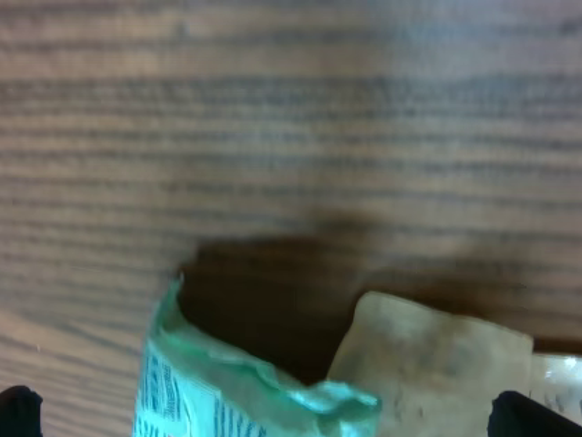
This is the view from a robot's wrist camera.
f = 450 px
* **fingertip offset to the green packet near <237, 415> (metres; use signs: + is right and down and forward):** [-0.009, 0.014, 0.013]
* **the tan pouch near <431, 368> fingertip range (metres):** 0.048
